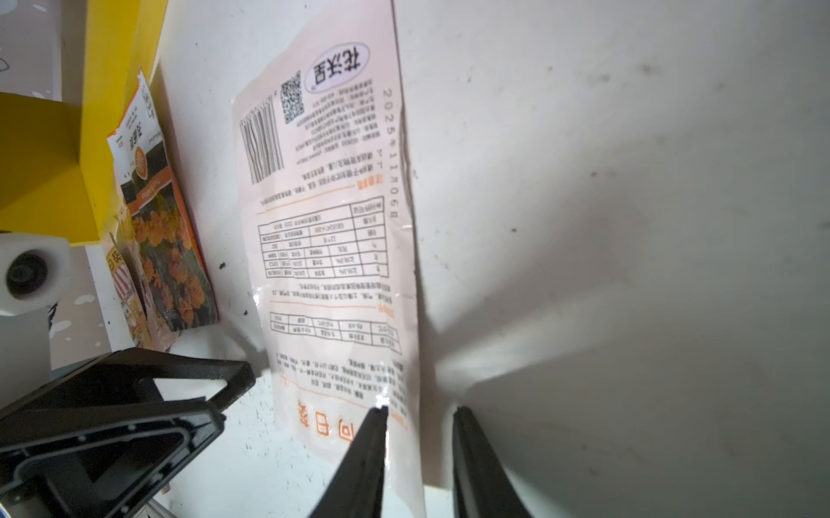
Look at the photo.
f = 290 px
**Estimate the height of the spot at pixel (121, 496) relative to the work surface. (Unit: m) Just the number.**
0.066

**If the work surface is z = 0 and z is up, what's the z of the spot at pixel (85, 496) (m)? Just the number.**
0.076

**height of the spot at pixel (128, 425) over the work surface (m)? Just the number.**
0.060

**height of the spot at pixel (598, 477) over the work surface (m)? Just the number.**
0.000

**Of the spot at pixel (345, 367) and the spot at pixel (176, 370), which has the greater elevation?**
spot at pixel (176, 370)

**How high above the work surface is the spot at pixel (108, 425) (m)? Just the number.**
0.066

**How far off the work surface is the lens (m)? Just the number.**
0.077

